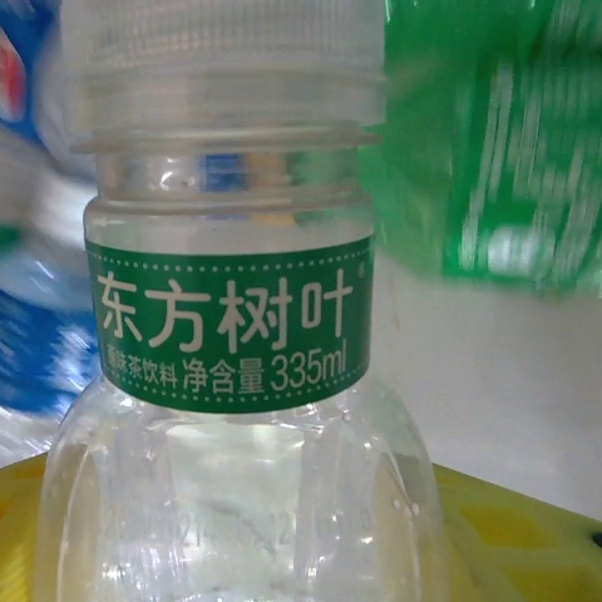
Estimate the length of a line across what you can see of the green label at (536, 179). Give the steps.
Physical span: about 5.2 cm
Endpoints: (518, 282), (558, 63)
Apparent span = sqrt((558 - 518)^2 + (282 - 63)^2) = 223 px
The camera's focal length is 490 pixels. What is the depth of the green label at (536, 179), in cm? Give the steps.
Depth = focal length * physical span / apparent span = 490 * 5.2 / 223 = 11.4 cm
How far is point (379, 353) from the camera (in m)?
0.192
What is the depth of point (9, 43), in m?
0.163
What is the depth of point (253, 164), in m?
0.072
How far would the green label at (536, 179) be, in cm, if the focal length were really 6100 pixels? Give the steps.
Depth = focal length * physical span / apparent span = 6100 * 5.2 / 223 = 142.2 cm
